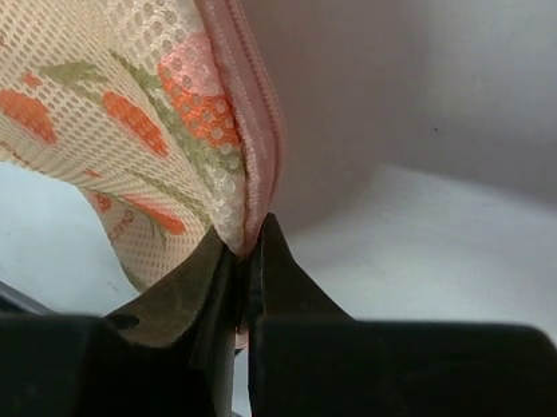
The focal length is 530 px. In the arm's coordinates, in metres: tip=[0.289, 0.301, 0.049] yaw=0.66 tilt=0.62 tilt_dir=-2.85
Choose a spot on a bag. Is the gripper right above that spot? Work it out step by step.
Bag: at (35, 12)
Where the gripper would land: (313, 158)
Error right in the picture ≈ -0.072 m
Error up in the picture ≈ 0.047 m
Picture right, in the arm's axes = (cos(yaw), sin(yaw)) = (cos(0.66), sin(0.66)) = (0.790, 0.613)
Picture up, in the arm's axes = (-sin(yaw), cos(yaw)) = (-0.613, 0.790)
Move = error right × picture right + error up × picture up = -0.072 × (0.790, 0.613) + 0.047 × (-0.613, 0.790) = (-0.086, -0.007) m
New position = tip + move = (0.289, 0.301) + (-0.086, -0.007) = (0.203, 0.294) m
Length of the move = √((-0.086)² + (-0.007)²) = 0.086 m
Lined up (within 0.02 m)? 0.086 ≥ 0.02, so no
